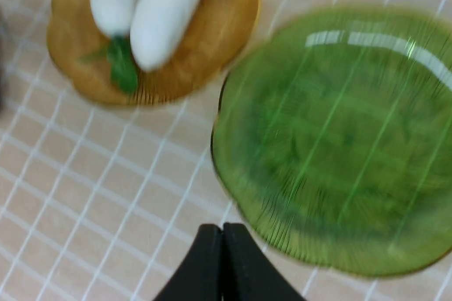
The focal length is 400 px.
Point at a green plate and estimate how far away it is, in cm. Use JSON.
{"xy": [348, 138], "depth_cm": 37.3}
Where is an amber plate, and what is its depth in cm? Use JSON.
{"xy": [226, 43], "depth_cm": 42.1}
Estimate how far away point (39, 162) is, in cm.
46.2
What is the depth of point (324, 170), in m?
0.373
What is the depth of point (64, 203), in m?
0.443
